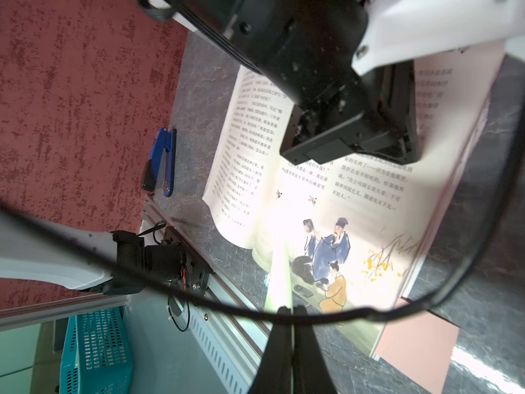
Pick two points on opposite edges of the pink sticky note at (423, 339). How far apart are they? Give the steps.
Physical span ≈ 5.1 cm
Edges: (406, 375), (435, 315)
Span in the image = sqrt((435 - 406)^2 + (375 - 315)^2) = 67 px
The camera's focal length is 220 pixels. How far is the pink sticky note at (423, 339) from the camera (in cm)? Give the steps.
Depth = focal length * physical span / span in the image = 220 * 5.1 / 67 = 16.7 cm
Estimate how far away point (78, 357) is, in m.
0.508
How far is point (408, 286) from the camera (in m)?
0.179
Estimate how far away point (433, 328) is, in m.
0.166
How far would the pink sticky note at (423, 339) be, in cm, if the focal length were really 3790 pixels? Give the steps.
Depth = focal length * physical span / span in the image = 3790 * 5.1 / 67 = 288.5 cm
